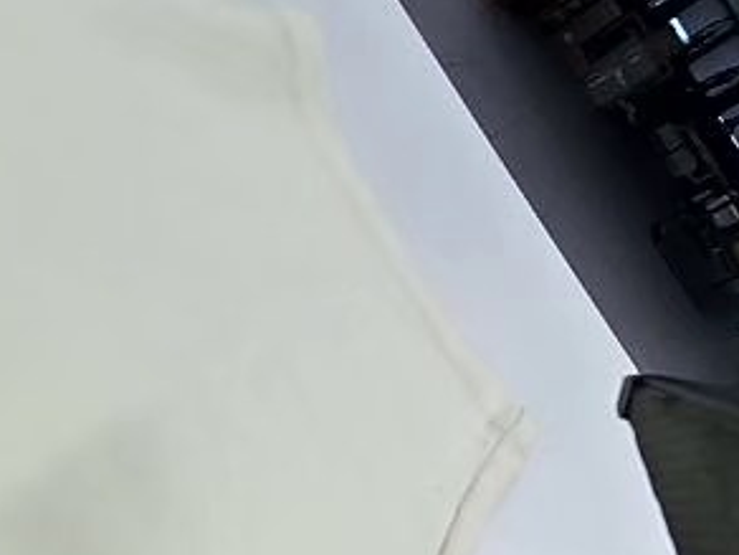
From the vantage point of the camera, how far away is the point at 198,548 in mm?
128

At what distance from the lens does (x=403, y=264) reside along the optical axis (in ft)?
0.88

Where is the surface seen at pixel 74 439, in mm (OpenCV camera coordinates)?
(-48, 26, 118)

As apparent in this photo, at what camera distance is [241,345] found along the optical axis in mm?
172

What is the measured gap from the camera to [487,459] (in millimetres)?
238

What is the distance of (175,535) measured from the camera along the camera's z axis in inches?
4.94

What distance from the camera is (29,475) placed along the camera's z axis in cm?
10.7

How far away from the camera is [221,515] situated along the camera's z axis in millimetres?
137

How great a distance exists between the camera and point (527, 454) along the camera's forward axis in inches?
10.28

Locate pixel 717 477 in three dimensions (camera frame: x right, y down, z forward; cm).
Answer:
(3.5, 2.1, 8.4)

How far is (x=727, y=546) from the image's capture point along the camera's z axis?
81mm
